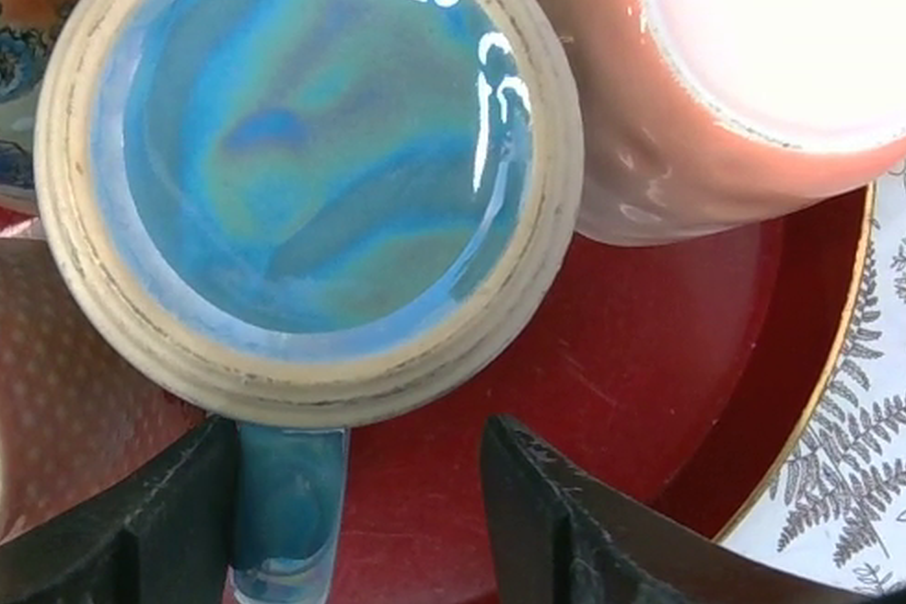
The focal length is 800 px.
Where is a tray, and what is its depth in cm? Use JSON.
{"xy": [662, 371], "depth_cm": 23.5}
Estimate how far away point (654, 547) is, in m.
0.08
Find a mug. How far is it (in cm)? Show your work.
Pixel: (308, 140)
Edges: (55, 52), (487, 363)
Apparent span = √((487 − 55)² + (363 − 52)²) = 532 px
Real span ≈ 7.9 cm
Depth = focal length × real span ÷ apparent span = 800 × 7.9 ÷ 532 = 11.9 cm
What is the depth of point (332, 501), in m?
0.14
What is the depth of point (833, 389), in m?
0.24
